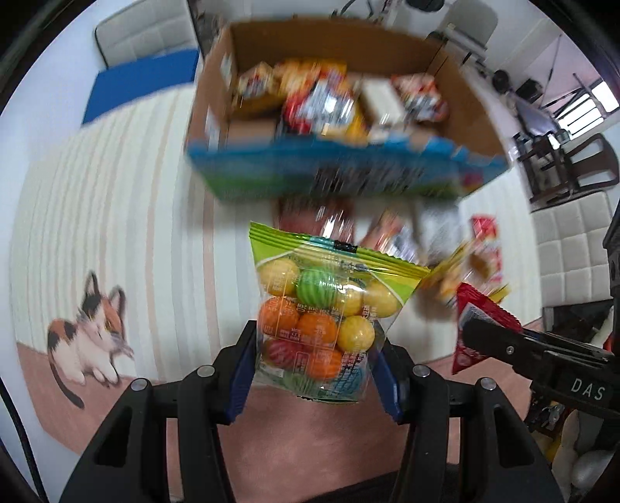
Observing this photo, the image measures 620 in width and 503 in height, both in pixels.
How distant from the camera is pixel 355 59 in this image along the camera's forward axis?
290 mm

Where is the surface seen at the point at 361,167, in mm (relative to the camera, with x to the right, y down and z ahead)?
(49, -92, 215)

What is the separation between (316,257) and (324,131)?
238mm

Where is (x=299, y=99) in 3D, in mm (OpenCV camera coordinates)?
(-15, -211, 256)

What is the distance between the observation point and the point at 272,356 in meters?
0.093

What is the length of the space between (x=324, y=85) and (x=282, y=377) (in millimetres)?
340

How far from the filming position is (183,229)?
0.876 ft

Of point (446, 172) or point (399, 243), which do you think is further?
point (399, 243)

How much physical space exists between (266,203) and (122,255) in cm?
21.8

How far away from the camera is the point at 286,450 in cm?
26.9

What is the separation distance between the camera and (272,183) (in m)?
0.240

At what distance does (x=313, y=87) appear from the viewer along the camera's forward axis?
0.854 feet

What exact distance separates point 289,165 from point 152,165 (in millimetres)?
233

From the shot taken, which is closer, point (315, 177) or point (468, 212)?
point (315, 177)

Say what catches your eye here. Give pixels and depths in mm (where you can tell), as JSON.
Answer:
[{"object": "calico cat", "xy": [89, 333]}, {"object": "box", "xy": [341, 128], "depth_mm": 271}, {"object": "striped mat", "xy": [116, 194], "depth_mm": 265}, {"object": "clear gumball bag", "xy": [329, 310]}]

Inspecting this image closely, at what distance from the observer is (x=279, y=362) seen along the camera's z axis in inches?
3.66

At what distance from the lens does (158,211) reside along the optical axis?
268mm
